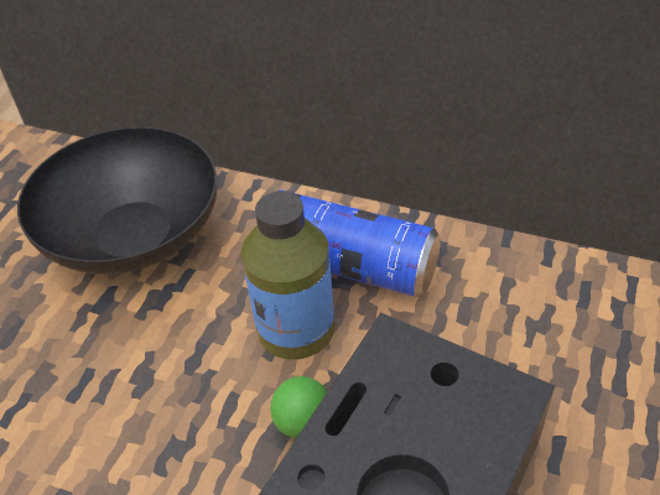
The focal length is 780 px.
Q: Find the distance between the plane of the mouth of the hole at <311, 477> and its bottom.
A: 0.007 m
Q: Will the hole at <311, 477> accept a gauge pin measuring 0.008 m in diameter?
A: Yes
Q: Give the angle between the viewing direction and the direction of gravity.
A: 43°
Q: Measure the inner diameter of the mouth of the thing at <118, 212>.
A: 0.150 m
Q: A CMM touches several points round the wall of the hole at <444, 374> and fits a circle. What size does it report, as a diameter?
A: 0.017 m
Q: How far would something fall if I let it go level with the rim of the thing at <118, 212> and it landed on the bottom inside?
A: 0.045 m
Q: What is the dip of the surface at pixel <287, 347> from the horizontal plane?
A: 89°
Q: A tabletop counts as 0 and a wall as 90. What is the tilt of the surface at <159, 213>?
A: 2°
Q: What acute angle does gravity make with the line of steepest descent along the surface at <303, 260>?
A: 33°
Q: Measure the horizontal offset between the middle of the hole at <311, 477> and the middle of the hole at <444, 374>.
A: 0.101 m
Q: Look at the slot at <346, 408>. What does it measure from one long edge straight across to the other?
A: 0.010 m
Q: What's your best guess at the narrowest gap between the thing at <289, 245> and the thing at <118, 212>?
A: 0.069 m
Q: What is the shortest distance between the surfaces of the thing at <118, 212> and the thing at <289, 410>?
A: 0.142 m
